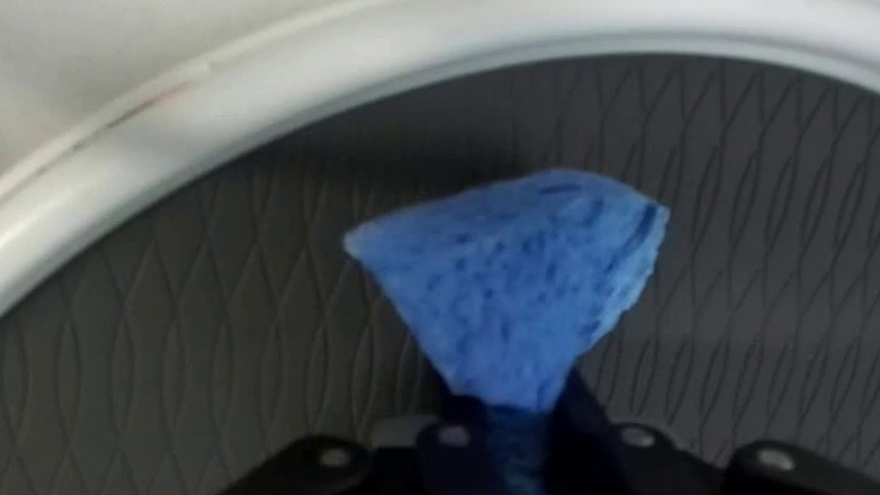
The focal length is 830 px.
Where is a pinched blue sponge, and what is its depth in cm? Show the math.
Position in the image: (511, 266)
Edge pixels: (419, 343), (628, 187)
Size in the image = √((628 - 419)² + (343 - 187)²) = 261 px
Actual size ≈ 4.5 cm
Depth = focal length · actual size / size in the image = 830 · 4.5 / 261 = 14.3 cm
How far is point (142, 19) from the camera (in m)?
0.169
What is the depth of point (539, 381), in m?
0.146
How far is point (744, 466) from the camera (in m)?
0.118
